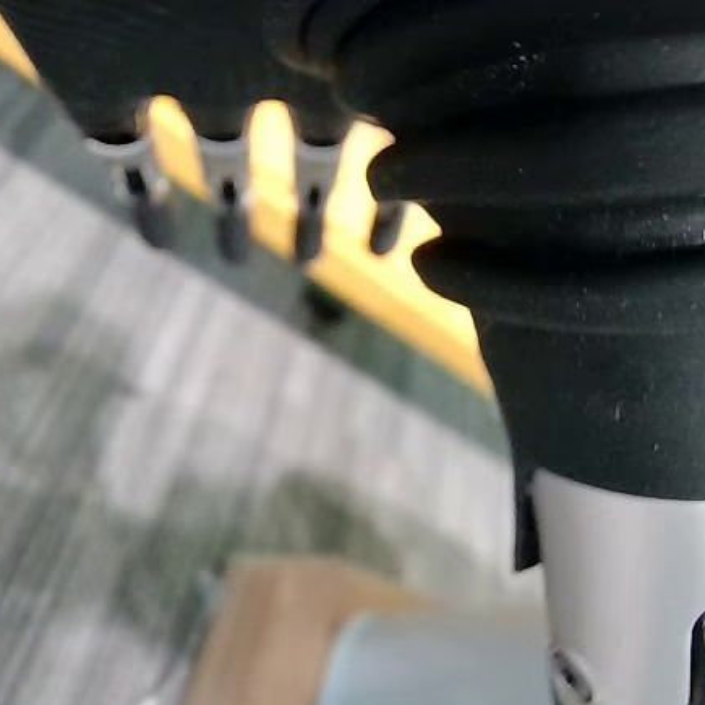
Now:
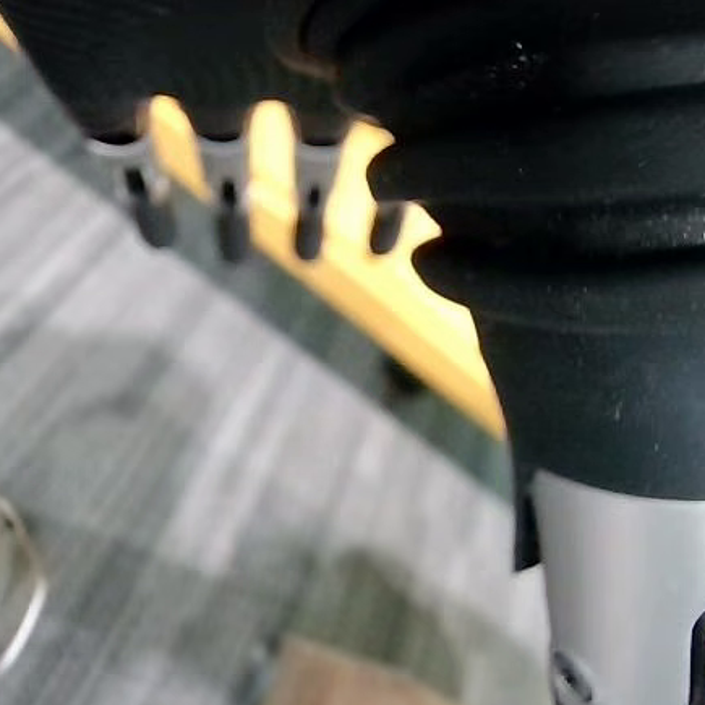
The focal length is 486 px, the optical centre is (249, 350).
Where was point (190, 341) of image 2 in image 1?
[100, 284]
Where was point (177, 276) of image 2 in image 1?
[78, 218]
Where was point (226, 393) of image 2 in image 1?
[145, 333]
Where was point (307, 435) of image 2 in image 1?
[233, 368]
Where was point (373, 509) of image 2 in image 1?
[305, 432]
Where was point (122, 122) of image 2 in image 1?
on the gripper
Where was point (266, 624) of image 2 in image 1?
[210, 548]
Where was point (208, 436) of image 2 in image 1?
[131, 377]
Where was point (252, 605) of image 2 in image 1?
[193, 533]
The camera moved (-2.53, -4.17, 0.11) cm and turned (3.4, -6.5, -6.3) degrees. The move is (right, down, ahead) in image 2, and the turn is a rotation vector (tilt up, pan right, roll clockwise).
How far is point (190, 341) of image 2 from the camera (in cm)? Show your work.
In image 1: (100, 284)
Lens distortion: small
Corrected for the turn = (100, 284) rotated by (-3.4, 6.5, 6.3) degrees = (165, 302)
Parallax in y = 302 − 341 = -39 px
Pixels from centre = 302 − 350 = -48 px
Depth = (focal length × move down − pixels from centre × move ahead) / parallax = (486 × (-4.17) − (-48) × 0.11) / (-39) = (-2026.62 − (-5.28)) / (-39) = -2021.34 / (-39) = 51.8 cm
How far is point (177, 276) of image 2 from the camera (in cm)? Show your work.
In image 1: (78, 218)
Lens distortion: small
Corrected for the turn = (78, 218) rotated by (-3.4, 6.5, 6.3) degrees = (153, 238)
Parallax in y = 238 − 276 = -38 px
Pixels from centre = 238 − 350 = -112 px
Depth = (focal length × move down − pixels from centre × move ahead) / parallax = (486 × (-4.17) − (-112) × 0.11) / (-38) = (-2026.62 − (-12.32)) / (-38) = -2014.3 / (-38) = 53.0 cm
